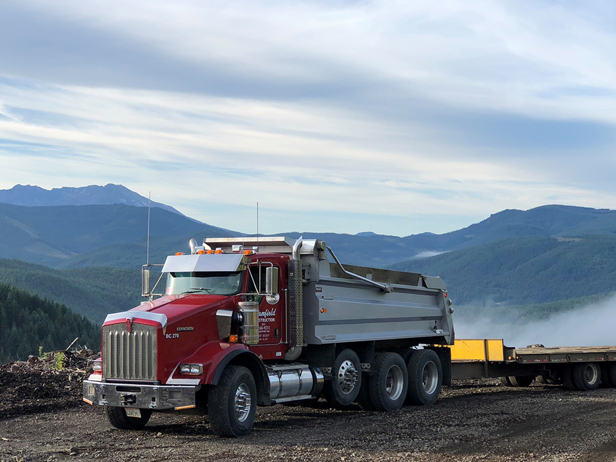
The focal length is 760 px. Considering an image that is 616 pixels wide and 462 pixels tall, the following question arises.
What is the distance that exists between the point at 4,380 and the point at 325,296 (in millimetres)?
8079

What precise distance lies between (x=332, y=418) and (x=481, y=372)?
5.66 metres

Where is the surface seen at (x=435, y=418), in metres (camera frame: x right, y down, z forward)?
(2.25, 3.32, 13.49)

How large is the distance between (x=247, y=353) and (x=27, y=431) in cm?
396

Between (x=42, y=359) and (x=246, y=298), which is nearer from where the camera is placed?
(x=246, y=298)

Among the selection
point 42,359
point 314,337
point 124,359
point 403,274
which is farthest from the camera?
point 42,359

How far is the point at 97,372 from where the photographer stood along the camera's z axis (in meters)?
11.6

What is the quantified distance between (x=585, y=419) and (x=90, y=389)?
8445mm

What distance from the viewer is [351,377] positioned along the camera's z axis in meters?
14.2

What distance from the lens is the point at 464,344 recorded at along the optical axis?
18.2m

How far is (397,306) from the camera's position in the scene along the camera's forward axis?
1576 cm

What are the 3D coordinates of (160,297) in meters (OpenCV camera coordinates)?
(-2.41, 1.08, 12.45)

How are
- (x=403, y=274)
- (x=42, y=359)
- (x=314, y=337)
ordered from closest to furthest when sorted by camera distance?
(x=314, y=337), (x=403, y=274), (x=42, y=359)

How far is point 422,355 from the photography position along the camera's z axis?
15961 millimetres

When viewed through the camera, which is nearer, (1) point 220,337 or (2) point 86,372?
(1) point 220,337

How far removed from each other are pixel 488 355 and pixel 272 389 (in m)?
7.46

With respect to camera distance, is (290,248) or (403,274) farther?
(403,274)

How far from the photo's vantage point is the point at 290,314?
1305 centimetres

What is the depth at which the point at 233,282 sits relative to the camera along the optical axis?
476 inches

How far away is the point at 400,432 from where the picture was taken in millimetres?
12086

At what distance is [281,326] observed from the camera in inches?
507

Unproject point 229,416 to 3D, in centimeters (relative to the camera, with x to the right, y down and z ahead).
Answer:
(-113, 267, 1100)

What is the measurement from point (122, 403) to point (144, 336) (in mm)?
1005
